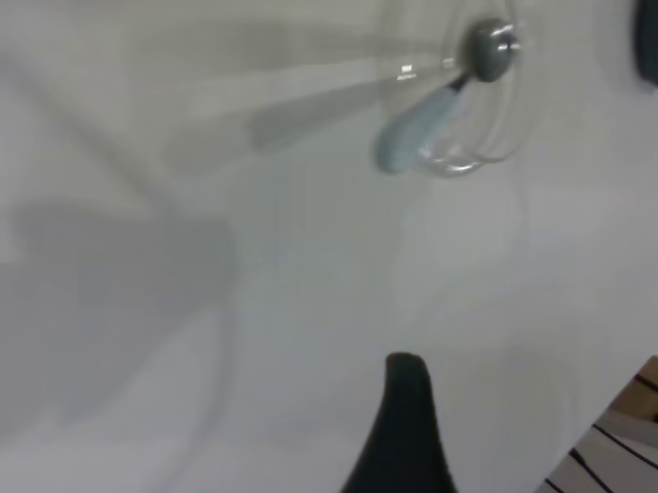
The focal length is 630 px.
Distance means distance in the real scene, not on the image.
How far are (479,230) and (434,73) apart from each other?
89mm

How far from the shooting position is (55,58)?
15.7 centimetres

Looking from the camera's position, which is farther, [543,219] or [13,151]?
[543,219]

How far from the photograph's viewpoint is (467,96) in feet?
0.93

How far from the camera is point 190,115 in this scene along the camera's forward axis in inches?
7.34

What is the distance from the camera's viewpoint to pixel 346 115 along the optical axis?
234 millimetres

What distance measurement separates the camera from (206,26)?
0.18m

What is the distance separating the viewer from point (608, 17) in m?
0.37

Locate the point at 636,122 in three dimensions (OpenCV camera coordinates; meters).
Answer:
(0.207, -0.090, 0.437)

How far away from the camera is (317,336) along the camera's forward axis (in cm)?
24.5

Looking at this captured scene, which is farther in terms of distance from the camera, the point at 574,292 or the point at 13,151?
the point at 574,292

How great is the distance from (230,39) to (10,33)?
0.208ft

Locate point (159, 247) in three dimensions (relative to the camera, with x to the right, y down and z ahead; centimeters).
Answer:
(-5.2, -0.2, 18.7)

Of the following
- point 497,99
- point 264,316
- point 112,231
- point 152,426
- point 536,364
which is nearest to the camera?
point 112,231

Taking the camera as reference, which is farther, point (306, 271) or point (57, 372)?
point (306, 271)

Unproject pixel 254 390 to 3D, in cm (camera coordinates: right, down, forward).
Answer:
(-2.9, 4.9, 22.6)

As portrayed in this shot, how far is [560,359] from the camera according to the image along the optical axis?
426 millimetres

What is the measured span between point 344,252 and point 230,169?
6.5 cm

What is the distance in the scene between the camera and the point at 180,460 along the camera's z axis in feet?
0.68

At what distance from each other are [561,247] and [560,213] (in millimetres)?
24

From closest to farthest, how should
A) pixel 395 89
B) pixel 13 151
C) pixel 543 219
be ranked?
pixel 13 151
pixel 395 89
pixel 543 219

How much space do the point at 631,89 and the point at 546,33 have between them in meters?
0.13

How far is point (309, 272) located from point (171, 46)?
0.09 m
